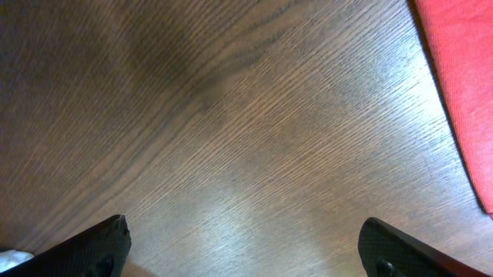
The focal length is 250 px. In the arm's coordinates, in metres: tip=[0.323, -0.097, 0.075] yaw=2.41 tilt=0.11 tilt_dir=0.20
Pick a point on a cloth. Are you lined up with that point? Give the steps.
Cloth: pixel (457, 19)
Spot straight below the gripper: (253, 126)
Error right in the image ≈ 0.102 m
Error up in the image ≈ 0.067 m
Image right, in the arm's axes = (cos(yaw), sin(yaw)) = (cos(2.41), sin(2.41)) = (-0.744, 0.668)
Image up, in the arm's axes = (-sin(yaw), cos(yaw)) = (-0.668, -0.744)
Move = error right × image right + error up × image up = 0.102 × (-0.744, 0.668) + 0.067 × (-0.668, -0.744) = (-0.121, 0.018) m
New position = tip + move = (0.323, -0.097) + (-0.121, 0.018) = (0.202, -0.079) m
Distance to move = √((-0.121)² + 0.018²) = 0.122 m
Lined up (within 0.02 m)? 0.122 ≥ 0.02, so no
